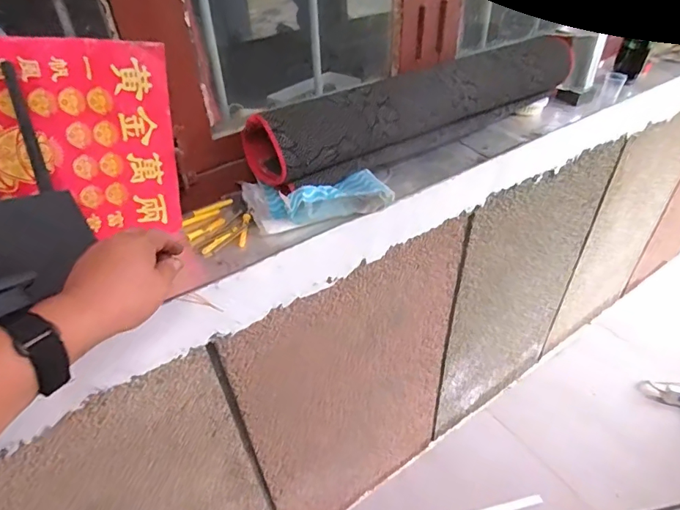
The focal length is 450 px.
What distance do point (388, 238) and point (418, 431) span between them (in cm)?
71.9

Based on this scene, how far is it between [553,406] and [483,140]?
1032 millimetres

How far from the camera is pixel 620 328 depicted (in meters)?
1.545

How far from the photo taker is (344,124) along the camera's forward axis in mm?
594

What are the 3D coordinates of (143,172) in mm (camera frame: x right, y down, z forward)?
(-243, -102, 557)

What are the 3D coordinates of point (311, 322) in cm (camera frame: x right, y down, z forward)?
(-4.3, 10.4, 69.0)

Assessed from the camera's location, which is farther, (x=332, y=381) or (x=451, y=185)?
(x=332, y=381)

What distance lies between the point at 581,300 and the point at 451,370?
0.564 metres

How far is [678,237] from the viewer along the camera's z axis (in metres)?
1.686

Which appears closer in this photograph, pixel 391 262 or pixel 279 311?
pixel 279 311

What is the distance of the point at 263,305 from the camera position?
60.7cm

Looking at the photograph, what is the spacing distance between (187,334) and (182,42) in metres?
0.349

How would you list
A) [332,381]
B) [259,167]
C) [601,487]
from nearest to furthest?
1. [259,167]
2. [332,381]
3. [601,487]

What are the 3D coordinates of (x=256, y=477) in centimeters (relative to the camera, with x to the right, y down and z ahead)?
(-15.6, 41.3, 83.4)

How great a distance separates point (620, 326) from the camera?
155.3cm

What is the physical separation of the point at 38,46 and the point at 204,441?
0.564 metres

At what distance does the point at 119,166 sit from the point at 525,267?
0.853 meters

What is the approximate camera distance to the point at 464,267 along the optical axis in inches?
34.72

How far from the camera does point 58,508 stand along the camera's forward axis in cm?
59.6

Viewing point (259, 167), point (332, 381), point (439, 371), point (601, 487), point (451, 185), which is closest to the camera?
point (259, 167)

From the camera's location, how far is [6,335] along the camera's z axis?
0.315 m

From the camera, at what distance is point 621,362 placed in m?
1.448
